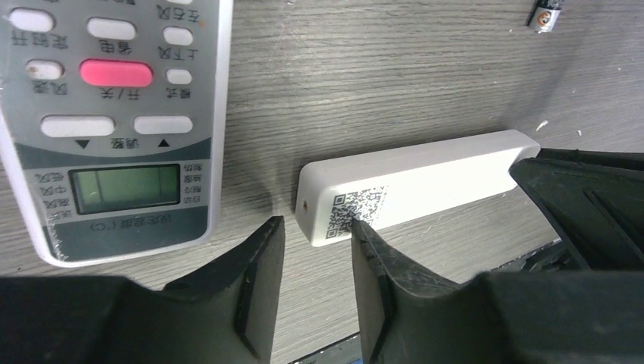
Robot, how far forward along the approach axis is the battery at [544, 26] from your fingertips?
6.9 centimetres
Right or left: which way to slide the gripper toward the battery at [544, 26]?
Right
